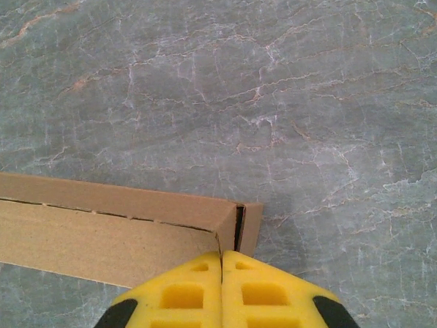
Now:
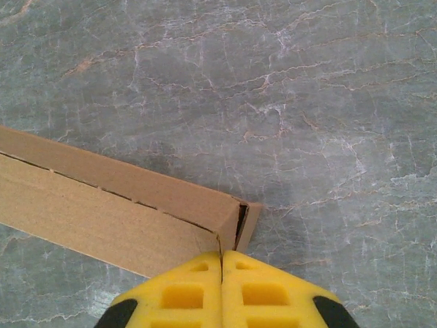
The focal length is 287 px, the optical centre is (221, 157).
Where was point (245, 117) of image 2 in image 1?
[238, 129]
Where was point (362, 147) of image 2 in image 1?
[353, 155]
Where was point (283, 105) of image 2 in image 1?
[274, 116]
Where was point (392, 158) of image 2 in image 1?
[383, 165]
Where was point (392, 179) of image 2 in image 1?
[385, 186]
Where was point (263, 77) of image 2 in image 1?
[254, 89]
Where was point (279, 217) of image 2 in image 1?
[274, 227]
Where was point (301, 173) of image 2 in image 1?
[294, 182]
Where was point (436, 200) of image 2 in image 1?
[429, 205]
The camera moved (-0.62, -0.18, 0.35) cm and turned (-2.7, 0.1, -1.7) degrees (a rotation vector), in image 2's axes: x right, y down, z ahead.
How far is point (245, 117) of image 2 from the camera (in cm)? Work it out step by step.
Same point in image 1: (238, 129)
Lens distortion: small
Without the rotation = (238, 129) rotated by (2.7, -0.1, 1.7) degrees = (239, 116)
Parallax in x = 239 − 245 = -6 px, too small to triangulate
Depth by eye ≈ 26.6 cm
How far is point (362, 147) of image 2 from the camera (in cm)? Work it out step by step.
Same point in image 1: (353, 155)
Lens distortion: small
Without the rotation = (353, 155) rotated by (2.7, -0.1, 1.7) degrees = (353, 145)
Parallax in x = 353 − 362 = -9 px, too small to triangulate
Depth by eye ≈ 24.4 cm
